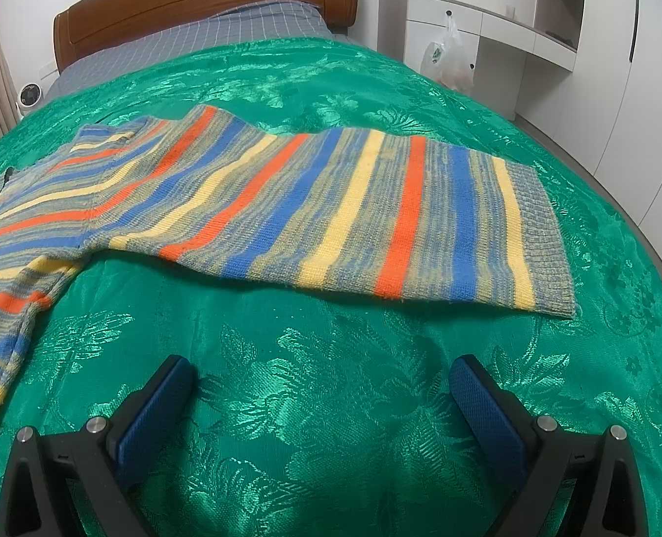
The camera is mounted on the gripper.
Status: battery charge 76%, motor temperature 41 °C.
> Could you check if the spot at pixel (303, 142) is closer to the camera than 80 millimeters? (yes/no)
No.
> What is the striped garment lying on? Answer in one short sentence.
The striped garment is lying on a shiny green bedspread with a leafy pattern.
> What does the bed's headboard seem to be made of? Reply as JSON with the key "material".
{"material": "wood"}
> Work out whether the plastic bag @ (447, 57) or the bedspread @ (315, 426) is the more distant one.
The plastic bag.
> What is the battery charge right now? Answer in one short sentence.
The battery charge is 76%.
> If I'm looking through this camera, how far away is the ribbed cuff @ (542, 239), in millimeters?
123 millimeters.
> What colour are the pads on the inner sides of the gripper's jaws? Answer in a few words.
Dark blue
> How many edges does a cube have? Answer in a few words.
Twelve edges
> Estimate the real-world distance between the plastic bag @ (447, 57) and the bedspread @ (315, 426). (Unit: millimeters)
1576 millimeters.
